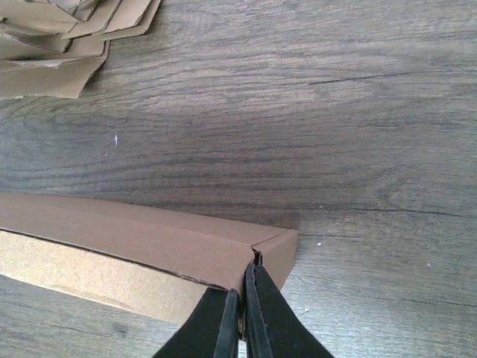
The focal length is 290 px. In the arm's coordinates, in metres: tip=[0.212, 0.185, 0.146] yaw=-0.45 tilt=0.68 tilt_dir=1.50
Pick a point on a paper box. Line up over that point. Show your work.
Paper box: pixel (147, 261)
Going straight down, the gripper lands at: (241, 284)
Gap right in the picture ≈ -0.027 m
Gap up in the picture ≈ 0.008 m
Picture right, in the arm's axes = (cos(yaw), sin(yaw)) = (cos(-0.45), sin(-0.45)) = (0.900, -0.435)
Picture up, in the arm's axes = (-sin(yaw), cos(yaw)) = (0.435, 0.900)
Move = gap right * picture right + gap up * picture up = -0.027 * (0.900, -0.435) + 0.008 * (0.435, 0.900) = (-0.021, 0.019) m
Target = tip + move = (0.212, 0.185) + (-0.021, 0.019) = (0.191, 0.204) m
Distance to move = sqrt((-0.021)^2 + 0.019^2) = 0.028 m
Lined up before the move (within 0.02 m)? 0.028 >= 0.02, so no
